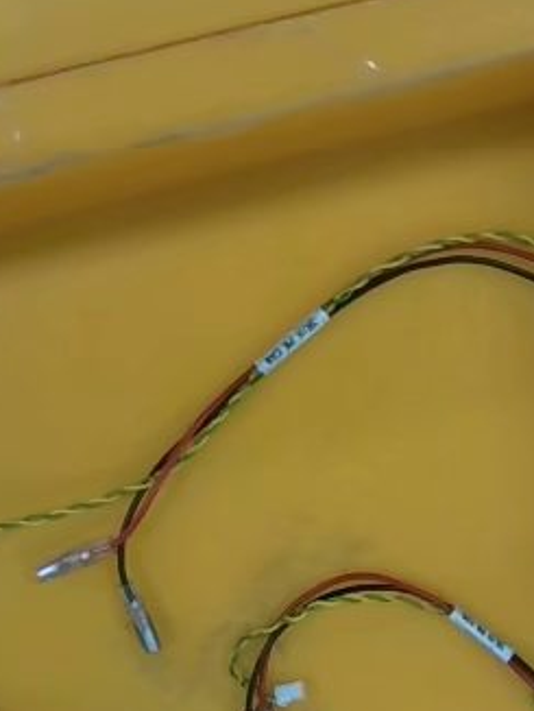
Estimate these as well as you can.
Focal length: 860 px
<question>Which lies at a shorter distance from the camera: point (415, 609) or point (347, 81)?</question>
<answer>point (347, 81)</answer>
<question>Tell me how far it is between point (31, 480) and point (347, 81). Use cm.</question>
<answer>13.9</answer>
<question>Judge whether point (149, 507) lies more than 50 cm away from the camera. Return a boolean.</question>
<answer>False</answer>
